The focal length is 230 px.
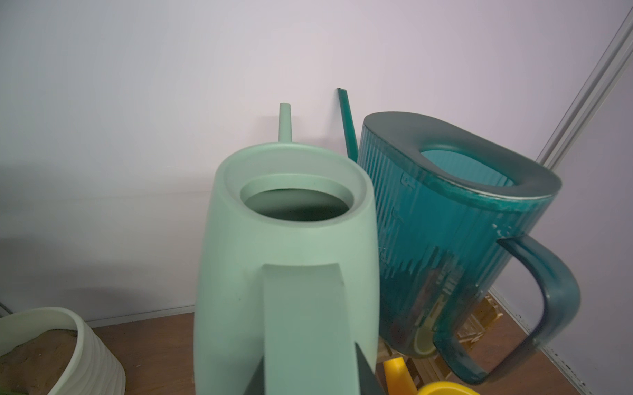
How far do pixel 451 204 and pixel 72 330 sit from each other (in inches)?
21.66

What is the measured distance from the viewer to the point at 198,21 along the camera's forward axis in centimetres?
27.4

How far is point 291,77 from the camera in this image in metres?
0.327

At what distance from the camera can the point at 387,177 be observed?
18.0 centimetres

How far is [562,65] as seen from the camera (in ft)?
1.450

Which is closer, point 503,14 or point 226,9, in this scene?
point 226,9

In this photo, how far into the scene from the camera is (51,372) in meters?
0.316

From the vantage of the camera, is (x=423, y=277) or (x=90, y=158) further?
(x=90, y=158)

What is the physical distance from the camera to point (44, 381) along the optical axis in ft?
1.012

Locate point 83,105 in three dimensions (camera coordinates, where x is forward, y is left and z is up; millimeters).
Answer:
(286, 288, 106)

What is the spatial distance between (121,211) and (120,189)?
0.042m

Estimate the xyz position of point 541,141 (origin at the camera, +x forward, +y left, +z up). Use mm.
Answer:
(534, -497, 115)

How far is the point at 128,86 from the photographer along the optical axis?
11.33 inches

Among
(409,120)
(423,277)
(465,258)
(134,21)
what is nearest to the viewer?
(465,258)

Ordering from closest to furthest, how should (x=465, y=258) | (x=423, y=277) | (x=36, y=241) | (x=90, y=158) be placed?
1. (x=465, y=258)
2. (x=423, y=277)
3. (x=90, y=158)
4. (x=36, y=241)

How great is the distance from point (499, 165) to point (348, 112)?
0.200 meters

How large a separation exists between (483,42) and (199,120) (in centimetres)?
44.0

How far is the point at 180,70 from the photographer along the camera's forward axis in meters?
0.293

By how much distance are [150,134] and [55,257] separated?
28.7 cm

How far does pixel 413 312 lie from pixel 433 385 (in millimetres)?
92

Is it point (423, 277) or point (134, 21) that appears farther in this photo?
point (134, 21)

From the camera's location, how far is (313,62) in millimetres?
325

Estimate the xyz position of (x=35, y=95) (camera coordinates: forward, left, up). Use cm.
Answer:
(27.0, 32.8, 11.1)
